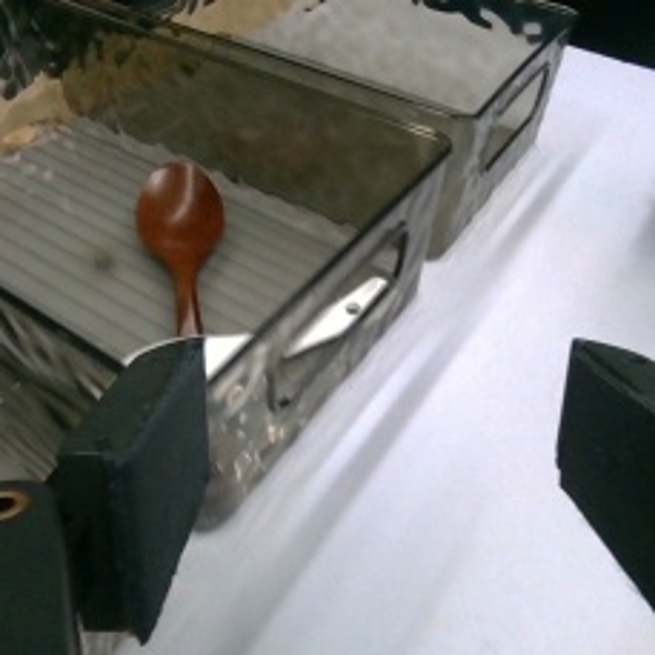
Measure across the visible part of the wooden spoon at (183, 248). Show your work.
Actual size ≈ 3.0 cm
Edges: (147, 248), (213, 248)
Apparent size = 213 − 147 = 66 px
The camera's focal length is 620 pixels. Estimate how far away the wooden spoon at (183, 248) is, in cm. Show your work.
Depth = focal length × actual size / apparent size = 620 × 3.0 / 66 = 28.2 cm
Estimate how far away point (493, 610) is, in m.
0.195
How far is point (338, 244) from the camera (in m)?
0.306
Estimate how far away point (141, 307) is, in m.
0.272
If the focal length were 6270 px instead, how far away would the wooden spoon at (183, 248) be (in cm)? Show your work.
Depth = focal length × actual size / apparent size = 6270 × 3.0 / 66 = 285.0 cm
